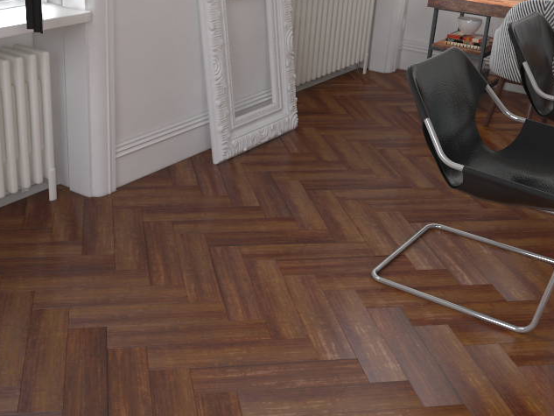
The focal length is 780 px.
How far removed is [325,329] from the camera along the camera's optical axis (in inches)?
112

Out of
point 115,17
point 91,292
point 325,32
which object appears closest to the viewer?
point 91,292

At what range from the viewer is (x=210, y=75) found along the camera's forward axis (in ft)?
13.3

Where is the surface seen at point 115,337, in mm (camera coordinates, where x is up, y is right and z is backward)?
(-451, -562, -2692)

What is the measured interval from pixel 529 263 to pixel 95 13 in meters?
2.19

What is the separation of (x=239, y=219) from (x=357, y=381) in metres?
1.24

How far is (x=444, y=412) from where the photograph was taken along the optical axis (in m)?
2.47

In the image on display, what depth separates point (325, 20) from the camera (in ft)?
17.8

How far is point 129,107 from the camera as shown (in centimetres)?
377

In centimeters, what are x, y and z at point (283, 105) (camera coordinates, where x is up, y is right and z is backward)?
(62, 4, -471)

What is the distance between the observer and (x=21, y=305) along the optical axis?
283cm

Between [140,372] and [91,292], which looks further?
[91,292]

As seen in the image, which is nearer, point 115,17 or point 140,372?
point 140,372

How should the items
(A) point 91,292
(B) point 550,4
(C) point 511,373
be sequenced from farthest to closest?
(B) point 550,4
(A) point 91,292
(C) point 511,373

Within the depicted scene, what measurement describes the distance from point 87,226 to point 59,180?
51 centimetres

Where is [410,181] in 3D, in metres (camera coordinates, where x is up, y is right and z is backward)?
(0.14, 0.71, -4.19)

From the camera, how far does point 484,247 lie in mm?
3539

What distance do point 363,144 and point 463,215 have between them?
1.02 m

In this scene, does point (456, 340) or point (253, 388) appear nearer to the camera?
point (253, 388)

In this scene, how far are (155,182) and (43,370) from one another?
5.25 ft

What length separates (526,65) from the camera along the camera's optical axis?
3755 mm

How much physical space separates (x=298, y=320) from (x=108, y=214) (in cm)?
117

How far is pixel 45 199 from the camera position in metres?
3.67
